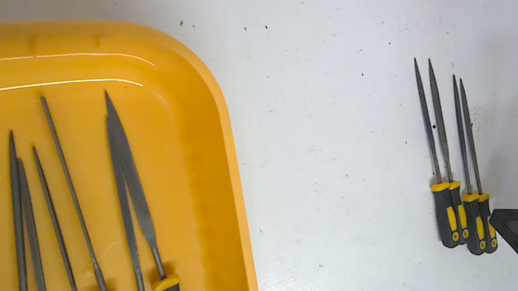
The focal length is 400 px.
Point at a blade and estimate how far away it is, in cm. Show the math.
Pixel: (415, 58)
Edges: (415, 58), (439, 182)
Span in the image = √((439 − 415)² + (182 − 58)²) = 126 px
Actual span ≈ 11.6 cm
Distance from the camera = focal length × actual span ÷ span in the image = 400 × 11.6 ÷ 126 = 36.8 cm
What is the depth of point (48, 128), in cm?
22.8
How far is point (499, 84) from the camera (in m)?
0.44
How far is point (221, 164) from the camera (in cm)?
22.5
